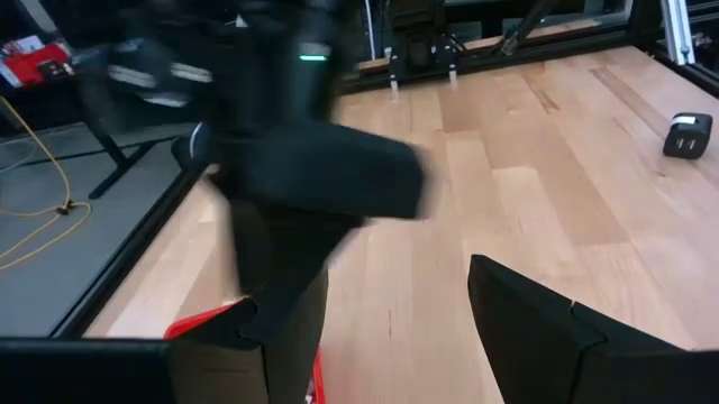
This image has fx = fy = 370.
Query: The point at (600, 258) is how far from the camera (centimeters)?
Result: 30.8
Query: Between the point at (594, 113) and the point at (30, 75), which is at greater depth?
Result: point at (30, 75)
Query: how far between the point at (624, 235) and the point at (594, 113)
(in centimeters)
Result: 22.8
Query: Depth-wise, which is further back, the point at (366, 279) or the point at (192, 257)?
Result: point at (192, 257)
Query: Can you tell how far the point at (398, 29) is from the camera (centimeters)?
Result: 63.9
